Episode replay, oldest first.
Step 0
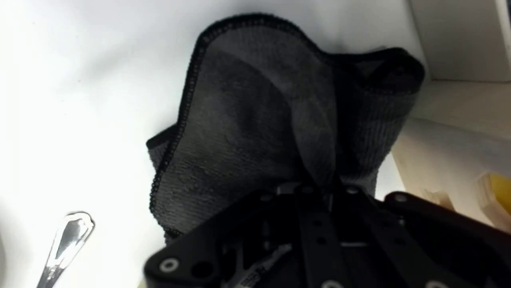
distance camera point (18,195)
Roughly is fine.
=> 20 cm.
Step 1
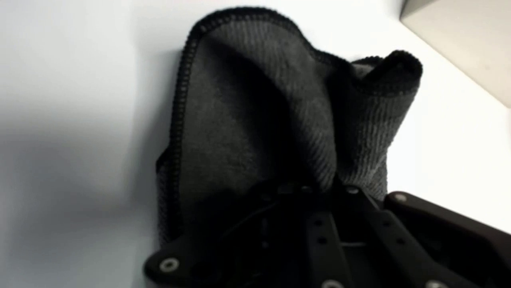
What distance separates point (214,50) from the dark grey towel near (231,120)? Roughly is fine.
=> 3 cm.
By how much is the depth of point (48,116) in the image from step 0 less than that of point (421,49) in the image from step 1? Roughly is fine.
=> 3 cm.
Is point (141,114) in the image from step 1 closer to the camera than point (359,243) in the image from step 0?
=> No.
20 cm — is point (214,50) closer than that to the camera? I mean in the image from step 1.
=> Yes.
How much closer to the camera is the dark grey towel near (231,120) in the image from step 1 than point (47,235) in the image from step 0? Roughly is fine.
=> 7 cm.
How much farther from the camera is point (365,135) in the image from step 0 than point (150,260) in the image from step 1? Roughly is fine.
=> 4 cm.
